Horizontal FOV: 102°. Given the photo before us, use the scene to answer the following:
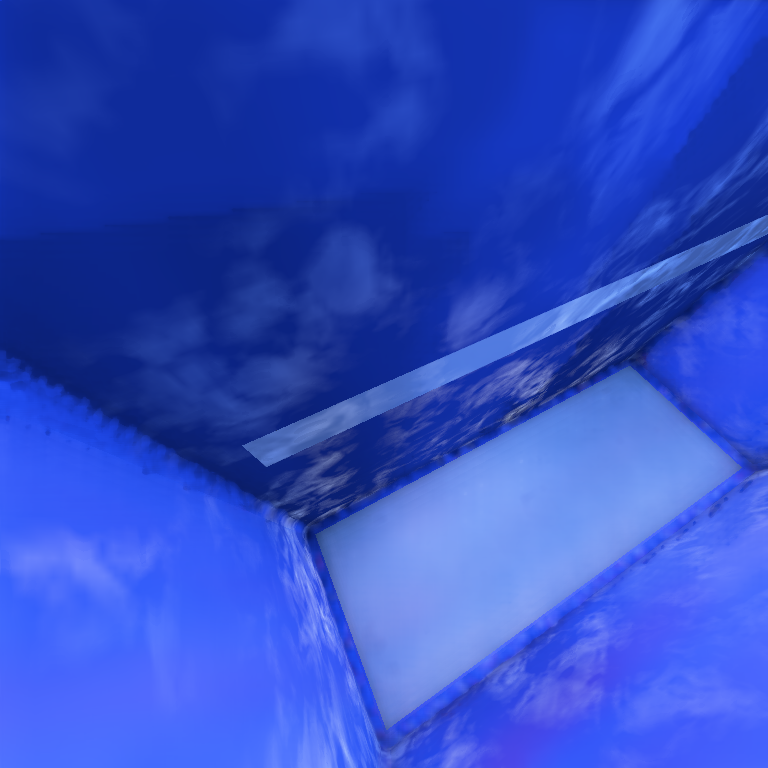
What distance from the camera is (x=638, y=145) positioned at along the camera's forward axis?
124mm

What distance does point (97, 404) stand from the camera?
0.328ft

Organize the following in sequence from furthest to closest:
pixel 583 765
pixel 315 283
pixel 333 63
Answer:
pixel 583 765
pixel 315 283
pixel 333 63

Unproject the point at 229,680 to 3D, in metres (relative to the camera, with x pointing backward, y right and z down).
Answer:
(-0.121, -0.060, 0.115)

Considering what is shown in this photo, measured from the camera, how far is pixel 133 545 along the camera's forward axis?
0.10 m

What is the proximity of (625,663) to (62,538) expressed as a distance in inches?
13.66

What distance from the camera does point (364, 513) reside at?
16.38 inches

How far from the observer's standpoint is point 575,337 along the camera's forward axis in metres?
0.29

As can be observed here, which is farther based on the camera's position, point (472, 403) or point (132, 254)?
point (472, 403)

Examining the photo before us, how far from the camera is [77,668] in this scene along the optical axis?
70 millimetres

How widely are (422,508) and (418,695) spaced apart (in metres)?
0.18

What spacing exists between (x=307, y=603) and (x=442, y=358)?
0.802ft

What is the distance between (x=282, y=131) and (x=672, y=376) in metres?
0.65

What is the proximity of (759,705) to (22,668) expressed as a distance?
0.29 meters

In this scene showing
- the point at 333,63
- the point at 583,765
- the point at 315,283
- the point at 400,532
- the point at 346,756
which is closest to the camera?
the point at 333,63

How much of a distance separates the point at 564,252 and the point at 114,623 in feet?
0.74

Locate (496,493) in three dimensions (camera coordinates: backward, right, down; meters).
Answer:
(-0.430, 0.155, 0.151)

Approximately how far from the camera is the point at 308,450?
207 millimetres

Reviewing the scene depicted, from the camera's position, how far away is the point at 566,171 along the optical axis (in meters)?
0.12

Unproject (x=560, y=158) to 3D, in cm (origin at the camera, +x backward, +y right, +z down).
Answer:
(-11.0, 6.2, -8.0)

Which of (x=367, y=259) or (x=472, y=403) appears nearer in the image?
(x=367, y=259)

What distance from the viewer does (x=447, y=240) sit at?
0.12m

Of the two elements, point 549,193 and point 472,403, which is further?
point 472,403
